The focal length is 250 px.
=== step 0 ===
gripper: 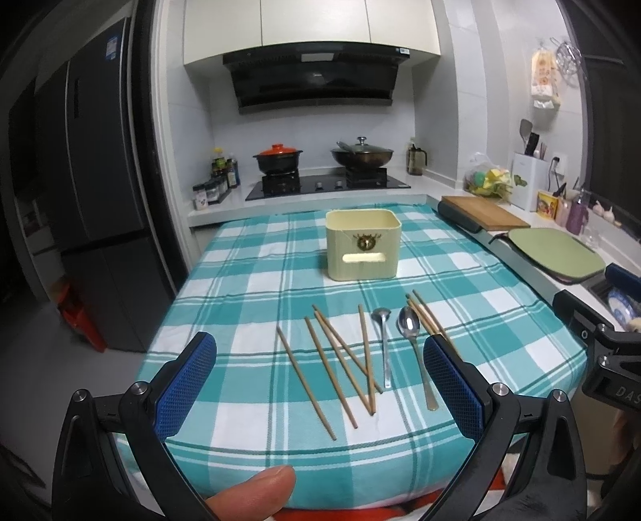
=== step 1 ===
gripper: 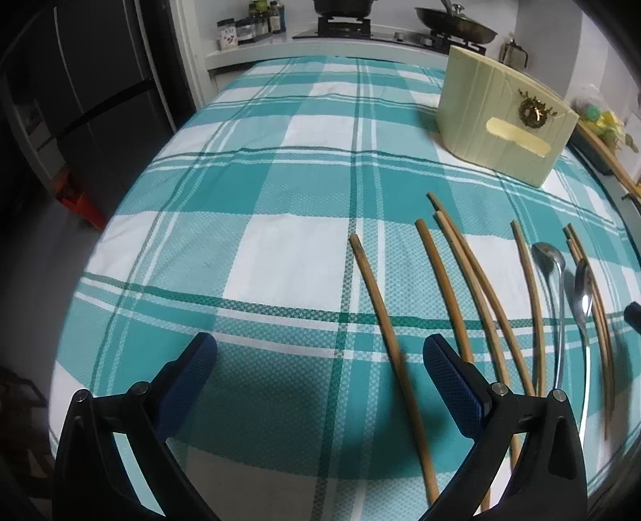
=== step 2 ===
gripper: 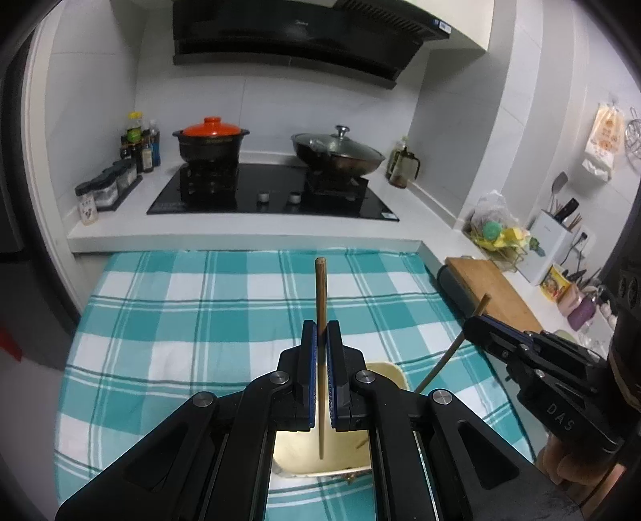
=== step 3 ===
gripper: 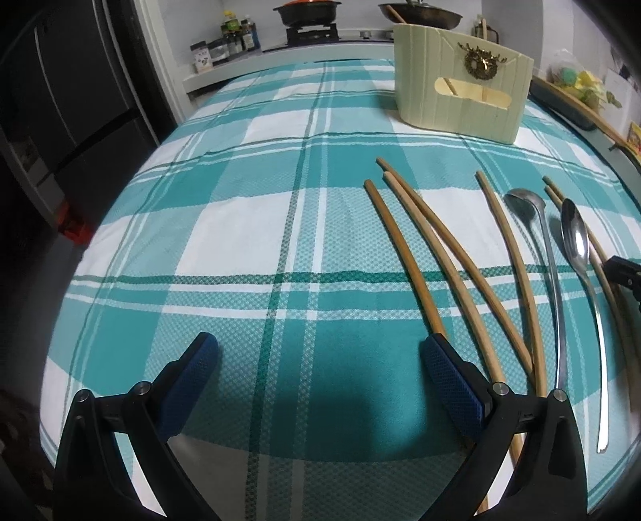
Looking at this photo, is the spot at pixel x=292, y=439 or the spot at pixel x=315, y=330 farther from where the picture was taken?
The spot at pixel x=315, y=330.
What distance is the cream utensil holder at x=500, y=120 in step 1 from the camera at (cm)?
I'd estimate 17.1 cm.
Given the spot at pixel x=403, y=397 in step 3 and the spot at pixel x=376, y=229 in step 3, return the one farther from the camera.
The spot at pixel x=376, y=229 in step 3, I'd say.
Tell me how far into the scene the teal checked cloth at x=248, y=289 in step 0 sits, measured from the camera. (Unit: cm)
Roughly 54.6 cm.
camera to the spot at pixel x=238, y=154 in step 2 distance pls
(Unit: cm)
I'd say 71.7 cm.
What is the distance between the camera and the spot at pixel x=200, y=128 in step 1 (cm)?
Maybe 28.5 cm.
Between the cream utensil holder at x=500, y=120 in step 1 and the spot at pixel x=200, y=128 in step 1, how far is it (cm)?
37.9 cm
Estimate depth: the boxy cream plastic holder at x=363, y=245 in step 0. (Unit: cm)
Approximately 50.5 cm.
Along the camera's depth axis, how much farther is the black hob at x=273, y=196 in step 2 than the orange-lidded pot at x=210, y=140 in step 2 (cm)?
My estimate is 12.0 cm.
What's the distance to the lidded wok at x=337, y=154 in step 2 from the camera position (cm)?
Somewhere near 64.9 cm.
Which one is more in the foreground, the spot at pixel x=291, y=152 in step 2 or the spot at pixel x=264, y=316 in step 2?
The spot at pixel x=264, y=316 in step 2, I think.
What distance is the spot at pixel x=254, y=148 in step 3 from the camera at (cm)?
Close to 23.8 cm.
